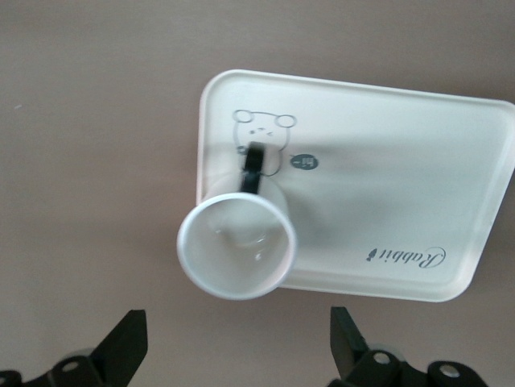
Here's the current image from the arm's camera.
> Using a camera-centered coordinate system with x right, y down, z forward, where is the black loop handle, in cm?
(-0.5, -3.7, 30.8)
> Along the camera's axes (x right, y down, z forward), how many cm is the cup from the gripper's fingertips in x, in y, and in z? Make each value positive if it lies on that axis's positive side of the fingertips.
(-1.5, -1.6, 17.5)
